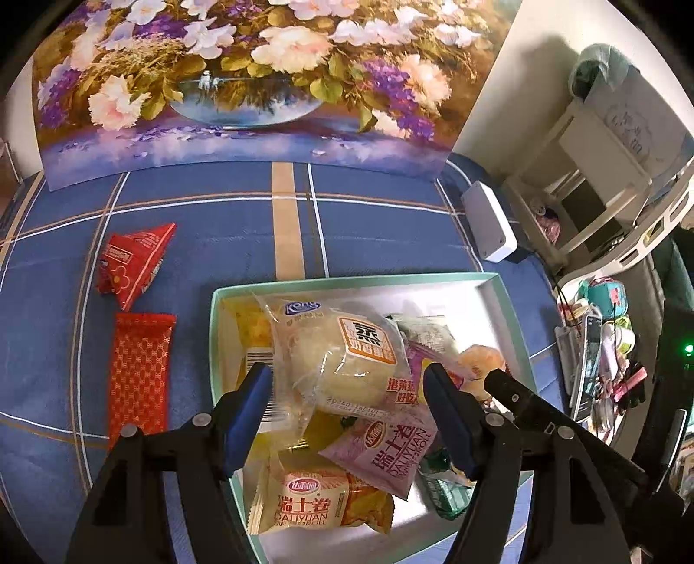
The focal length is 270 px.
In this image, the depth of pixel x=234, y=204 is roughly 240 millimetres.
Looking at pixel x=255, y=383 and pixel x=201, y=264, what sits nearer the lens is pixel x=255, y=383.
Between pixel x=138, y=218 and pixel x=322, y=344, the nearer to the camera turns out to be pixel x=322, y=344.
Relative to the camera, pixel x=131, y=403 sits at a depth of 134 millimetres.
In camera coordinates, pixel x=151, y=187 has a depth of 219 millimetres.
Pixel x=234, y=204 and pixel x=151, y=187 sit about 111 millimetres from each other.
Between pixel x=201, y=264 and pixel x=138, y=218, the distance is 100 millimetres.
